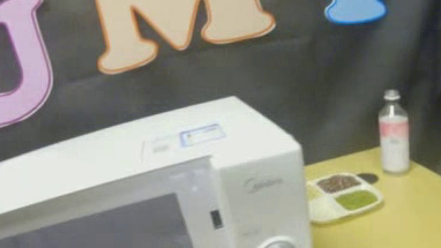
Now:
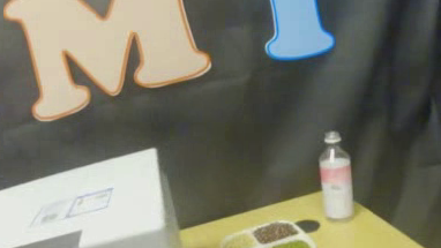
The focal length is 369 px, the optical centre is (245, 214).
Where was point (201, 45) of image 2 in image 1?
[266, 6]
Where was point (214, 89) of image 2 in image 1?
[274, 49]
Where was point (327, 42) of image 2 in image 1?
[380, 10]
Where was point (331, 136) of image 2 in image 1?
[391, 94]
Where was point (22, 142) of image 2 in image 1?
[79, 98]
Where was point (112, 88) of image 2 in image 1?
[180, 43]
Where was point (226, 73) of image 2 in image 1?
[287, 34]
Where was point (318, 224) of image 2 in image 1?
[376, 177]
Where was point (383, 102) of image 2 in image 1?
[429, 68]
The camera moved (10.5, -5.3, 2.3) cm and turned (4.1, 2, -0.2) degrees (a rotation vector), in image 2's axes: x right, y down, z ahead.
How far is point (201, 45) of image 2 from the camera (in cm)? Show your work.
Match in image 1: (266, 6)
Lens distortion: too large to triangulate
Depth by eye: about 63.3 cm
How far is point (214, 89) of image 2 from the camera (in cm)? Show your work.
Match in image 1: (274, 49)
Lens distortion: too large to triangulate
Depth by eye: about 68.3 cm
